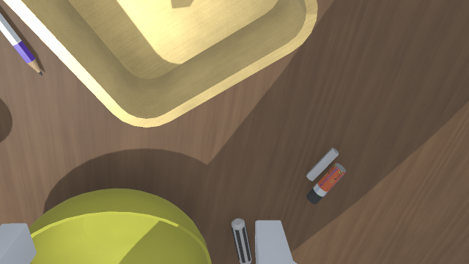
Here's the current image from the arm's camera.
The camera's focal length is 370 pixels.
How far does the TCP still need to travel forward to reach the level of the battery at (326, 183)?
21.2 cm.
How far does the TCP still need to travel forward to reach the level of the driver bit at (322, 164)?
21.2 cm.
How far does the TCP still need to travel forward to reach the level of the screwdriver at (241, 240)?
20.6 cm.
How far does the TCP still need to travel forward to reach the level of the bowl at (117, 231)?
18.9 cm.
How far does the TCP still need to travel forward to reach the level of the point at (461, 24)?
21.4 cm.
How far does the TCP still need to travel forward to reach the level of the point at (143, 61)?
16.7 cm.
